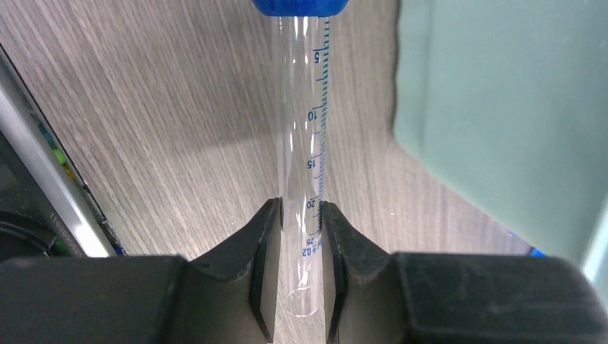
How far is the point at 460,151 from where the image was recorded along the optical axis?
0.143 metres

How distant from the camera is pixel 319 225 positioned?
5.39 inches

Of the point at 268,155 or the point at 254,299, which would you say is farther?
the point at 268,155

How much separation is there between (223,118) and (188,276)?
0.462 ft

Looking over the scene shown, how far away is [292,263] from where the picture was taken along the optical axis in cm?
14.0

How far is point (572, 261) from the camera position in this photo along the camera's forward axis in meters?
0.095

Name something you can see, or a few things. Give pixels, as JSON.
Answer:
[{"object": "blue-capped clear graduated tube", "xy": [301, 143]}]

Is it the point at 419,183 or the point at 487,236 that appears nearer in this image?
the point at 419,183

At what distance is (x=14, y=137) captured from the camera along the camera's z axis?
0.463 feet

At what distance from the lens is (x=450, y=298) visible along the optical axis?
1.24 inches

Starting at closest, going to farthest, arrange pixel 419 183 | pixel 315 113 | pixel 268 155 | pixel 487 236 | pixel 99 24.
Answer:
pixel 315 113 → pixel 99 24 → pixel 268 155 → pixel 419 183 → pixel 487 236

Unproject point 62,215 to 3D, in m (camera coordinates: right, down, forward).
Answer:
(-0.126, 0.022, 0.160)

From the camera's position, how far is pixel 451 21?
5.36 inches

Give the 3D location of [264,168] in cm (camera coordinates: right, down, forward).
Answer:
(-2.4, -0.3, 18.9)

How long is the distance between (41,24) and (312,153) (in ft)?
0.418

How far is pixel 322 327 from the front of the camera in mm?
262

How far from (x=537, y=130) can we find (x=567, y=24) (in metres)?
0.032

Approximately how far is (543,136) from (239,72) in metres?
0.136
